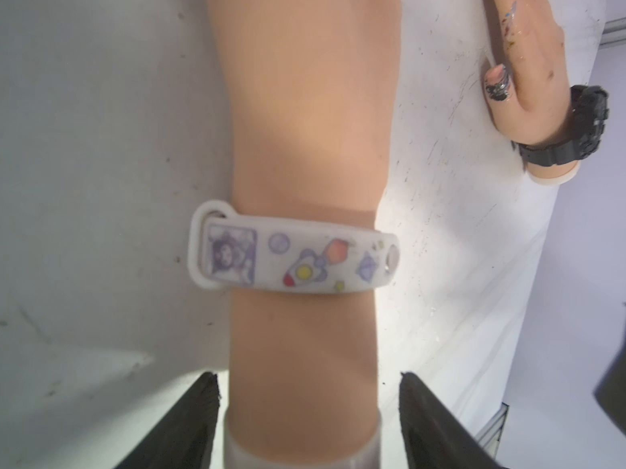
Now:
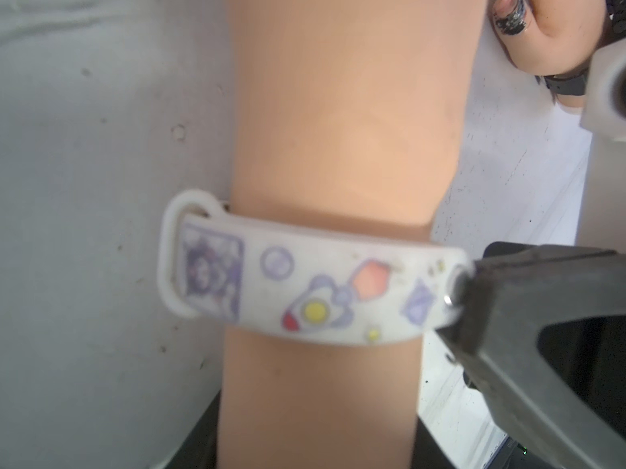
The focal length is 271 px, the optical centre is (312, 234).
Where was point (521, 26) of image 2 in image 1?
[504, 96]
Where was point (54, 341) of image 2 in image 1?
[94, 218]
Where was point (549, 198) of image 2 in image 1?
[510, 253]
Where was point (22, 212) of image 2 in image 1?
[104, 101]
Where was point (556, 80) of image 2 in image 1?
[527, 149]
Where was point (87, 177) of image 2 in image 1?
[158, 92]
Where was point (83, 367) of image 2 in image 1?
[109, 251]
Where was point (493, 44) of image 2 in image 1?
[481, 104]
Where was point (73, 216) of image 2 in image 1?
[139, 120]
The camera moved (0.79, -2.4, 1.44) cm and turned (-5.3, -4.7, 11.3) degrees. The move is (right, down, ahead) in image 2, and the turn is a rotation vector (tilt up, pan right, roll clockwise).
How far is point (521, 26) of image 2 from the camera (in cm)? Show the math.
In image 1: (504, 96)
Lens distortion: small, but non-square pixels can throw off triangulation
Estimated depth ≈ 17.3 cm
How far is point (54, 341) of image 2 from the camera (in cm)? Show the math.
In image 1: (94, 218)
Lens distortion: small, but non-square pixels can throw off triangulation
Estimated depth ≈ 6.5 cm
